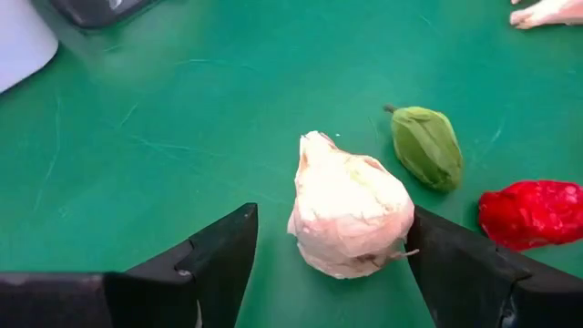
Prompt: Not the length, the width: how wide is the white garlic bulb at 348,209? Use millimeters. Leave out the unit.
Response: 36

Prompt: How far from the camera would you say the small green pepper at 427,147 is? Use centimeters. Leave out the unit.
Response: 11.8

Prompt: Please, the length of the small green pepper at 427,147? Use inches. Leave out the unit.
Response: 1.4

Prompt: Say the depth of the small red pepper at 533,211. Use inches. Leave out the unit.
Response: 4.0

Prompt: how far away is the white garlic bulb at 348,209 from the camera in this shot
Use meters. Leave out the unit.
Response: 0.085

